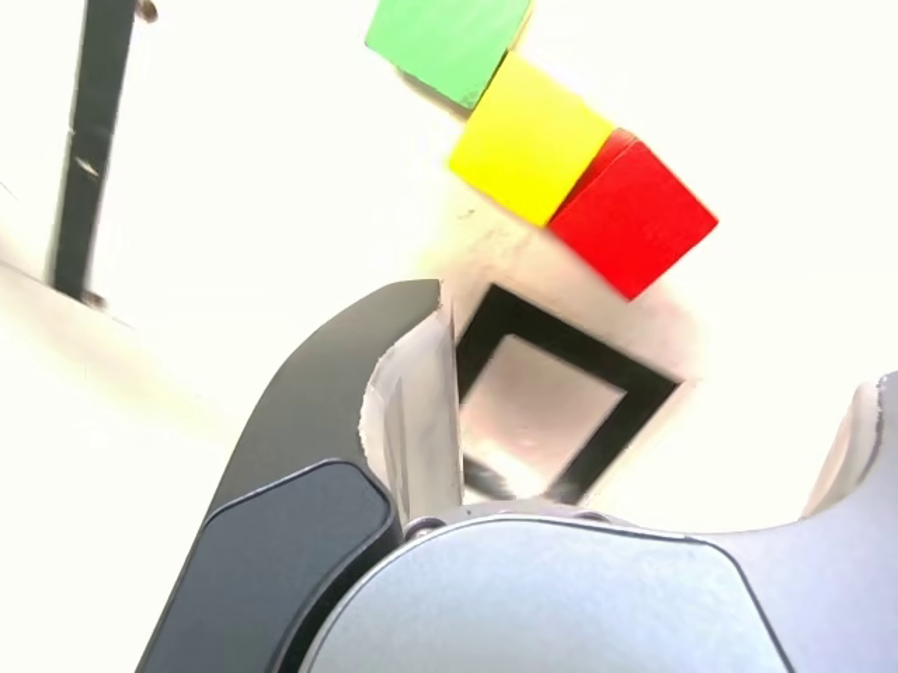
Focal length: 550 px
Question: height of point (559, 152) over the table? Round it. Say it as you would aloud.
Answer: four centimetres

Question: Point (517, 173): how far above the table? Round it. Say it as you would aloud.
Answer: four centimetres

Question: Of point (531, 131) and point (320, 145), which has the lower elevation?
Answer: point (320, 145)

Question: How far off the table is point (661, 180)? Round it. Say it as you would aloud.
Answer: four centimetres

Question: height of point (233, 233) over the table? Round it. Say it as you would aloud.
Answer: zero centimetres

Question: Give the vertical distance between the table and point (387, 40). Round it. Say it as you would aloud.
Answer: four centimetres

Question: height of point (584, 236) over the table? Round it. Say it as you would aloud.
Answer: four centimetres

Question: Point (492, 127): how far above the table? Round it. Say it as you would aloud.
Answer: four centimetres

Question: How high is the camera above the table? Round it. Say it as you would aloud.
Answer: twenty-two centimetres

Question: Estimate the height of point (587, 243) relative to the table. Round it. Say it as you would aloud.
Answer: four centimetres

